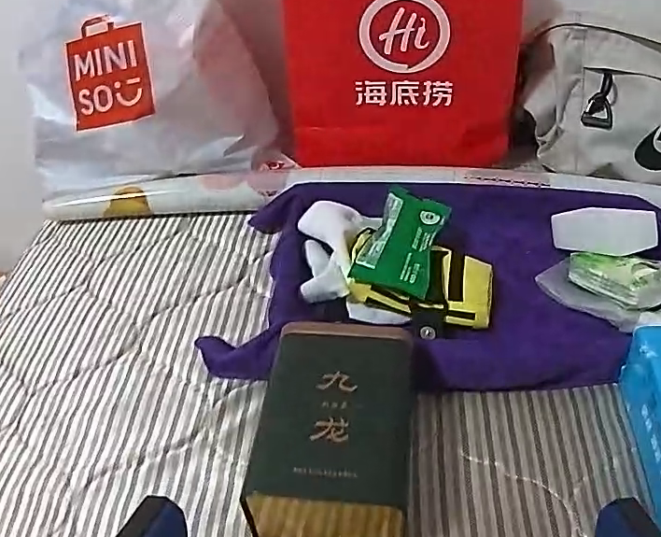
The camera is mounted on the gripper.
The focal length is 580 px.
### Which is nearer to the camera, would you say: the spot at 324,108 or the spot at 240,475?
the spot at 240,475

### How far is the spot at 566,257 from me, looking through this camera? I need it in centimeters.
roughly 46.7 cm

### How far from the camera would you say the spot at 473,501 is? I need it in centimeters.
roughly 30.6 cm

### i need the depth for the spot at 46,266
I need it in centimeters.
roughly 51.0 cm

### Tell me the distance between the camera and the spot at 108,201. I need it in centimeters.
roughly 54.1 cm

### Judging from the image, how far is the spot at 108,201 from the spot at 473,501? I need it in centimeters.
roughly 43.5 cm

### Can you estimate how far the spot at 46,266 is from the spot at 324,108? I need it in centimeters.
roughly 31.5 cm

